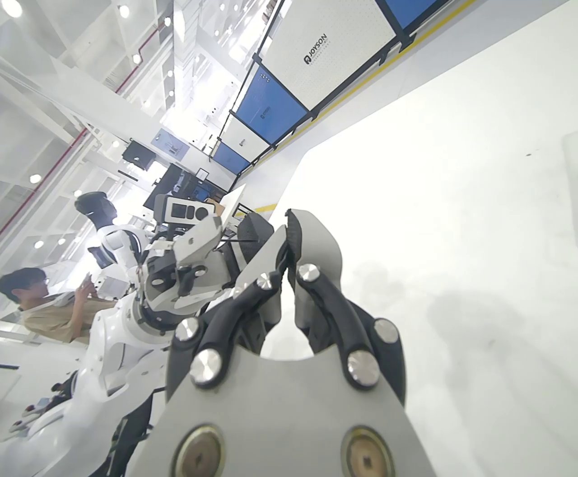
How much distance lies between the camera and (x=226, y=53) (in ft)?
15.016

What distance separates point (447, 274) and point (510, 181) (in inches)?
4.29

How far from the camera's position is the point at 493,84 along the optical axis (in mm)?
264

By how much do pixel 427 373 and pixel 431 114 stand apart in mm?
358

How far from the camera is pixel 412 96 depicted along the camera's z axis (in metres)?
0.383

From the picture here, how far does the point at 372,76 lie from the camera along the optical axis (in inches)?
81.34

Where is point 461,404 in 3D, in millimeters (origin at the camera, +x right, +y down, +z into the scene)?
(126, 133, 151)

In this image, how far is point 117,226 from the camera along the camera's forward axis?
55.23 inches

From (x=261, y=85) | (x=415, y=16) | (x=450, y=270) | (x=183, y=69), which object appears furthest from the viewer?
(x=183, y=69)

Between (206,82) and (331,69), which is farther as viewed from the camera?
(206,82)

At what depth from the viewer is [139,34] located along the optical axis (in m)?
4.310

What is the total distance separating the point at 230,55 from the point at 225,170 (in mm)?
2536

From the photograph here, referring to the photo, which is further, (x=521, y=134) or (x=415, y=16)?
(x=415, y=16)

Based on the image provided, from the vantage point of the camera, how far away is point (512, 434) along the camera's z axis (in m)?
0.127

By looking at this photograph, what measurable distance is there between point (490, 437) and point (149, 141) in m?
6.127

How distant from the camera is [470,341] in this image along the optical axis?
16.5cm

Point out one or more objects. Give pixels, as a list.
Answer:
- strap (235, 241)

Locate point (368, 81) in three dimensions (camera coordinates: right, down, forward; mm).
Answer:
(779, -1507, 2106)
